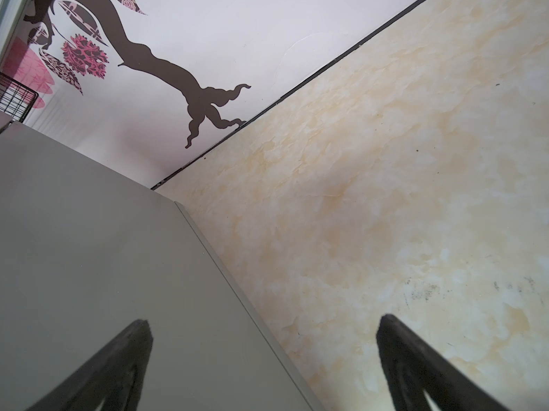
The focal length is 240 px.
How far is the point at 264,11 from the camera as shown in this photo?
1.420 ft

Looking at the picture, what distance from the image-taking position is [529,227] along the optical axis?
22.5 cm

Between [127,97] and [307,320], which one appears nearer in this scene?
[307,320]

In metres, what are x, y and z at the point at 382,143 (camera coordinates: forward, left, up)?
(0.340, -0.153, 0.083)

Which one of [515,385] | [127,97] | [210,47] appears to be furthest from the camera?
[127,97]

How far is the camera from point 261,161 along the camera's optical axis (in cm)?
48.0

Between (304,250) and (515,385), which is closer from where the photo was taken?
(515,385)

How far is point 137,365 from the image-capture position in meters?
0.085

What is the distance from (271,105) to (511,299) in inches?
20.45

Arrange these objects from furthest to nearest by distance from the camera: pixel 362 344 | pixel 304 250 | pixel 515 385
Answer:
pixel 304 250 > pixel 362 344 > pixel 515 385

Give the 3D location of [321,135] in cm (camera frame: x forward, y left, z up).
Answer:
(41.5, -8.1, 11.7)

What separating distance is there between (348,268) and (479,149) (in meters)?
0.192

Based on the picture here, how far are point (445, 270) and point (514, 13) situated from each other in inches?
12.73

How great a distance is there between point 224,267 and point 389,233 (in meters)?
0.266

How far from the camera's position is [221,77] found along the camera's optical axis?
0.522m

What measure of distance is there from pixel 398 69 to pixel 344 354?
388mm

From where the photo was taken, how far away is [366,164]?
1.123ft

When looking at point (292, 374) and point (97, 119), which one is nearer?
point (292, 374)

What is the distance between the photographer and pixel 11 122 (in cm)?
34.4

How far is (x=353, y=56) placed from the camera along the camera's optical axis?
442mm

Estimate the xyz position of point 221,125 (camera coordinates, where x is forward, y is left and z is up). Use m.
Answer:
(0.616, 0.144, 0.202)

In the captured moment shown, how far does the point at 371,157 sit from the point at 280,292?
0.733 ft

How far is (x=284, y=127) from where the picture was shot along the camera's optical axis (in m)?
0.481
